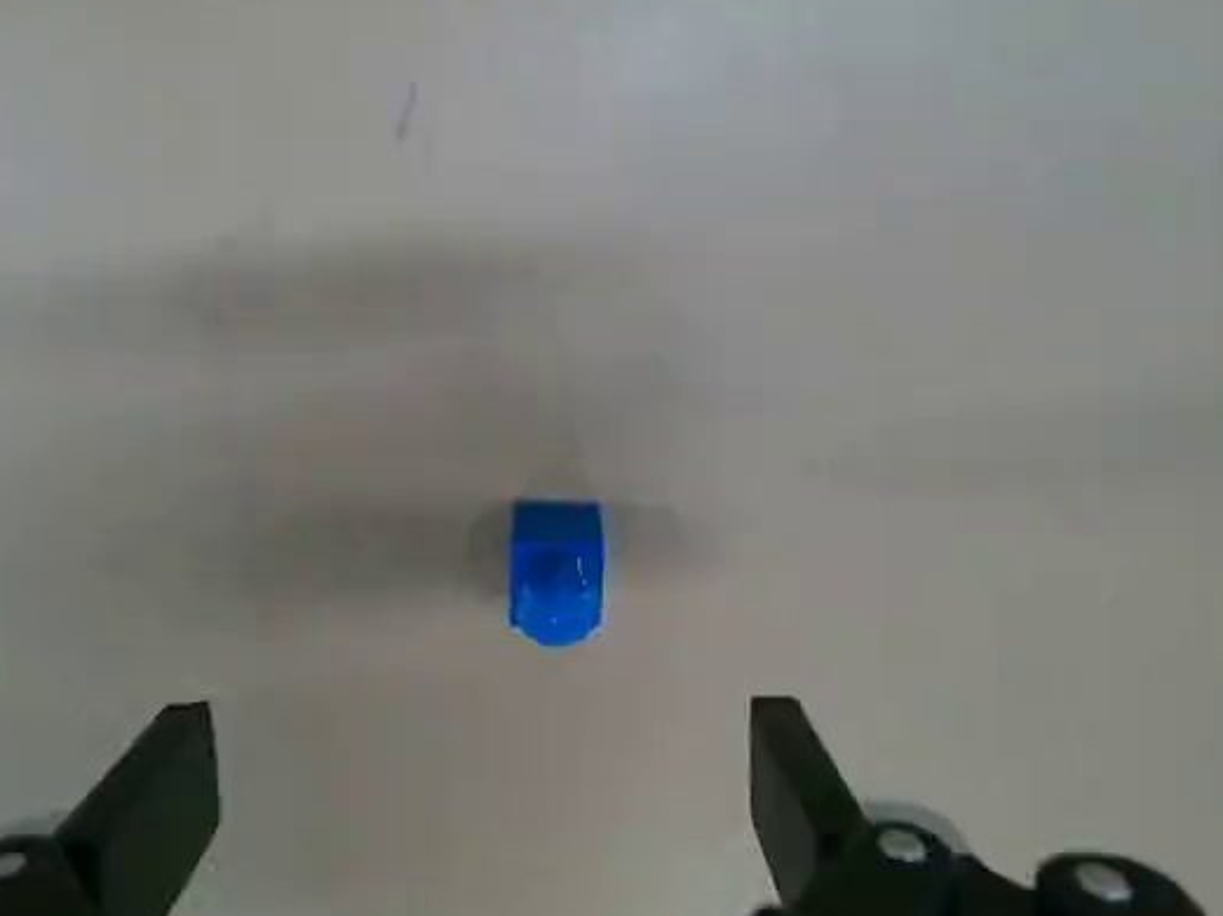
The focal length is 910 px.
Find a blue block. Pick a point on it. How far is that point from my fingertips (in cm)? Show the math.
Where the fingertips would meet: at (490, 705), depth ≈ 15.6 cm
Blue block: at (555, 534), depth ≈ 29.9 cm
Ahead = object depth - fingertip depth = 29.9 - 15.6 = 14.3 cm
Right of the fingertips ≈ 1.3 cm
Down from the fingertips ≈ -0.6 cm
Total distance = √(ahead² + right² + down²) = √(14.3² + 1.3² + (-0.6)²) = 14.4 cm
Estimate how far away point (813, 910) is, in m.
0.084
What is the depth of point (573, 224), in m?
0.301
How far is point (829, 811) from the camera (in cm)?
10.5
